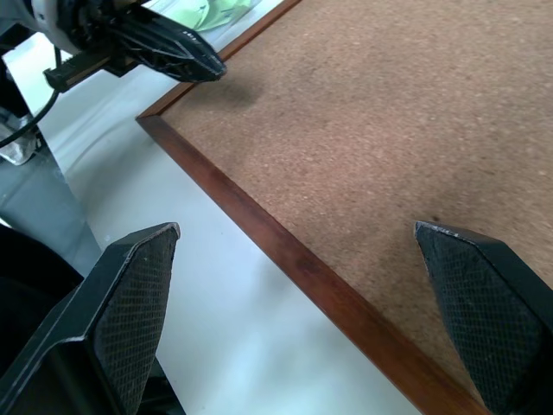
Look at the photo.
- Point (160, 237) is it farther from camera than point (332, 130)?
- No.
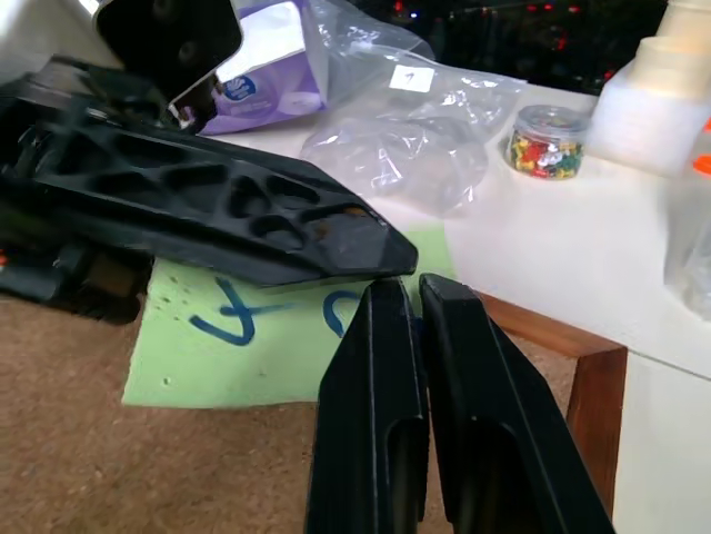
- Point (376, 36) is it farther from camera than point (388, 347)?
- Yes.
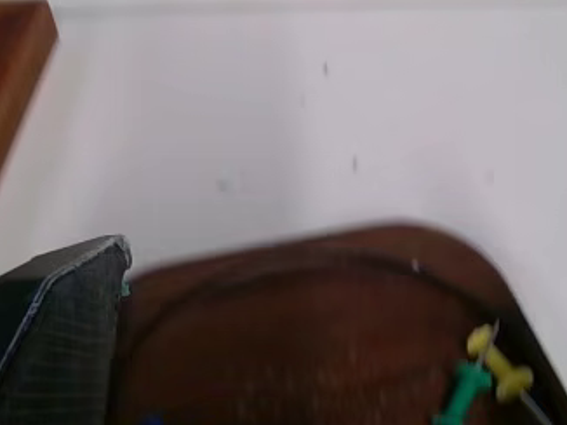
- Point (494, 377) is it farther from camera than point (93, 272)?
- Yes.
